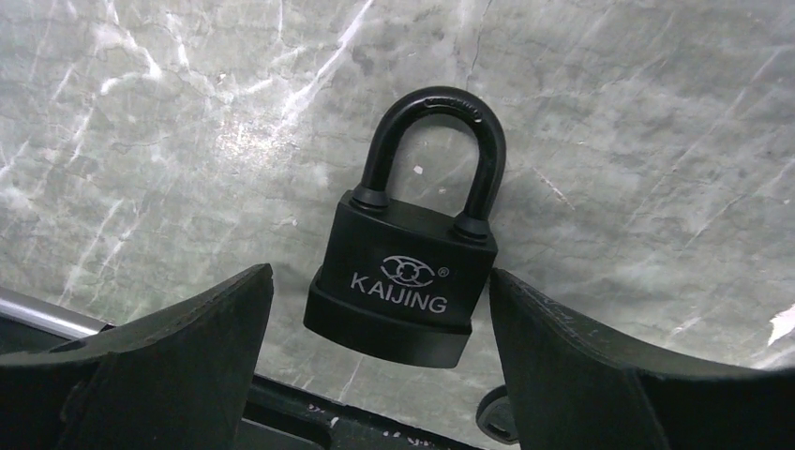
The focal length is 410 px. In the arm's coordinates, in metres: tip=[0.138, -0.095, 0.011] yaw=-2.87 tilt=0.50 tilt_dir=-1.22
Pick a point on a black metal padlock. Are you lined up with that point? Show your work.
Black metal padlock: at (401, 277)
Where the gripper would land: (379, 275)
Gap right in the image: about 0.009 m
Gap up in the image: about 0.012 m
Image right, in the arm's axes = (cos(yaw), sin(yaw)) = (cos(-2.87), sin(-2.87)) = (-0.963, -0.268)
Image up, in the arm's axes = (-sin(yaw), cos(yaw)) = (0.268, -0.963)
Move = gap right * image right + gap up * image up = 0.009 * (-0.963, -0.268) + 0.012 * (0.268, -0.963) = (-0.005, -0.014) m
Goal = tip + move = (0.138, -0.095) + (-0.005, -0.014) = (0.133, -0.109) m
Distance to move = sqrt((-0.005)^2 + (-0.014)^2) = 0.015 m
Lined up (within 0.02 m)? 0.015 < 0.02, so yes
